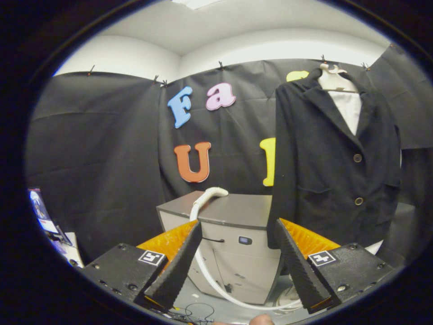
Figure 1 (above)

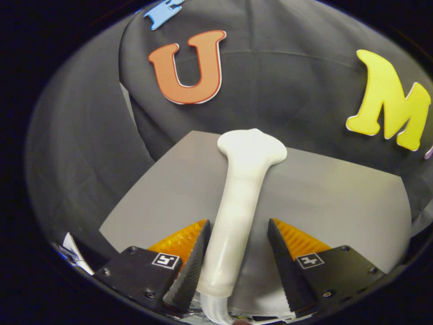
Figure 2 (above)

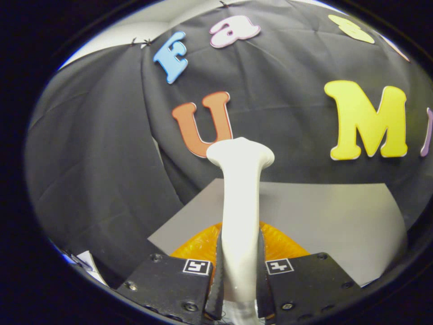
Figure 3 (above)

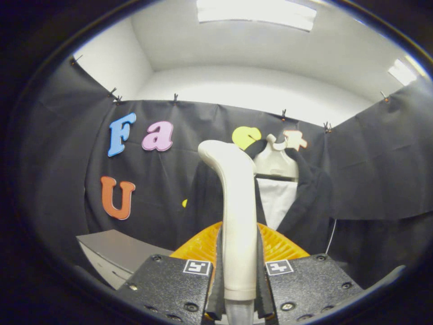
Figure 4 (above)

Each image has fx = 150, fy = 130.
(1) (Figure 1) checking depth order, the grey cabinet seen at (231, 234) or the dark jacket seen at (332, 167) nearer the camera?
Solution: Closer: the dark jacket
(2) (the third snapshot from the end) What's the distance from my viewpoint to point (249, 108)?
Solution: 383 mm or so.
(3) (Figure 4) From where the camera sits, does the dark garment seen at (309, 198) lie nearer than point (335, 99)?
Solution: Yes.
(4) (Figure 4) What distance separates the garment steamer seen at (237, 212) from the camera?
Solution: The garment steamer seen at (237, 212) sits about 109 mm away.
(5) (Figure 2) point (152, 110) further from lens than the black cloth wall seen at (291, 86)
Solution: Yes.
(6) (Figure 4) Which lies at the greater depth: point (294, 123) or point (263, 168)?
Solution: That would be point (294, 123).
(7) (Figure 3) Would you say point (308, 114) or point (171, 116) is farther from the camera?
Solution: I'd go with point (171, 116).
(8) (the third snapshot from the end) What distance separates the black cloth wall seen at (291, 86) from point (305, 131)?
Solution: About 157 mm.
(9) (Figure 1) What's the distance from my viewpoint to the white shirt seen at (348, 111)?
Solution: 249 mm.
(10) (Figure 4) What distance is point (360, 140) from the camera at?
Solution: It's about 517 mm away.
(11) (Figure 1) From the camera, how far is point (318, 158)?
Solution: 291 mm.
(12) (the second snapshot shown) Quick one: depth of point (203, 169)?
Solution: It's roughly 191 mm from the lens.
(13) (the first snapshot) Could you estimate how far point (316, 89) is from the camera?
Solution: About 288 mm.
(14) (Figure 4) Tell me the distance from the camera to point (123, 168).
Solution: Approximately 787 mm.
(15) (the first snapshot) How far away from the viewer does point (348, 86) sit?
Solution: Point (348, 86) sits about 246 mm away.
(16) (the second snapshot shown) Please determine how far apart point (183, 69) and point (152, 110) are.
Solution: 211 mm
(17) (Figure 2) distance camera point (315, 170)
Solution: The camera is 170 mm from point (315, 170).
